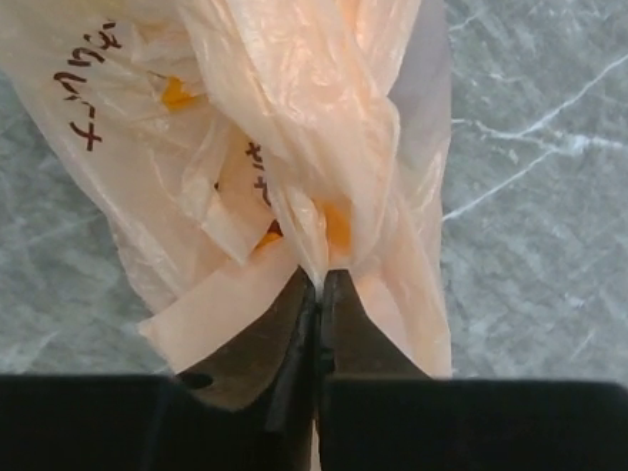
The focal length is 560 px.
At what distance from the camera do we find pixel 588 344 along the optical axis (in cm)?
36.4

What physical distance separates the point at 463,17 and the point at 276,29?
0.815 feet

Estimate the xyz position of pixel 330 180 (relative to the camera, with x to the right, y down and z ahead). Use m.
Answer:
(0.004, -0.012, 0.122)

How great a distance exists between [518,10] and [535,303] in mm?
184

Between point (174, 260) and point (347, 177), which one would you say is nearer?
point (347, 177)

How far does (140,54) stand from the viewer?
0.16 meters

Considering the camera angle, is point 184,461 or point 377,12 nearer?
point 184,461

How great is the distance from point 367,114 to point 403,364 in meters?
0.06

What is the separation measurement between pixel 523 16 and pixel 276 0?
28.1 cm

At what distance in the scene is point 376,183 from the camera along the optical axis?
0.410 feet

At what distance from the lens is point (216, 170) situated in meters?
0.16

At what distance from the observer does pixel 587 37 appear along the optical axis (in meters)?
0.36

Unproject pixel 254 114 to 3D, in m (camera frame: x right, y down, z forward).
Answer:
(-0.012, -0.024, 0.113)

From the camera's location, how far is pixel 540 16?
13.51 inches

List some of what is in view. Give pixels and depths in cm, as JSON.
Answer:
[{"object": "knot", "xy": [328, 142], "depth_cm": 11.8}]

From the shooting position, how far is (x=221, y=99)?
11.4 cm

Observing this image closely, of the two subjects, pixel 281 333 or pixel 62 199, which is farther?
pixel 62 199

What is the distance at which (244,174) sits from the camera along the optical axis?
0.493ft
